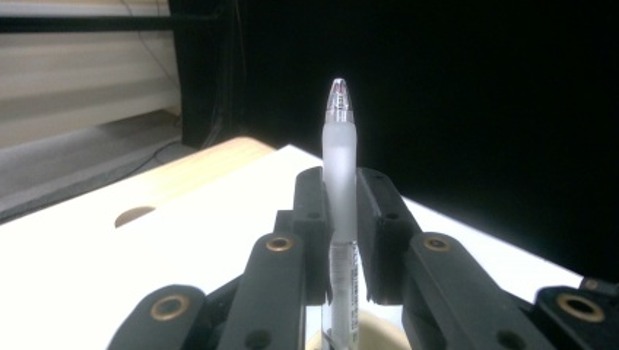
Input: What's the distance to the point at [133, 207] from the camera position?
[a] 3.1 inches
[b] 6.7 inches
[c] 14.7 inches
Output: c
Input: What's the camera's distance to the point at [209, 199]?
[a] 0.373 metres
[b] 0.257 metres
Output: a
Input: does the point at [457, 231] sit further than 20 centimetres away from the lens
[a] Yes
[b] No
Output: a
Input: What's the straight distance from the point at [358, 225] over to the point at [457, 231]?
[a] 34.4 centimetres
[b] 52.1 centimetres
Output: a
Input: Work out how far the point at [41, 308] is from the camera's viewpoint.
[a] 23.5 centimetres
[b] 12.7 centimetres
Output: a
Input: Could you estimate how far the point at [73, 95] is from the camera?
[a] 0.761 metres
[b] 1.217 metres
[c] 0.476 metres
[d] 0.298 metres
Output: b
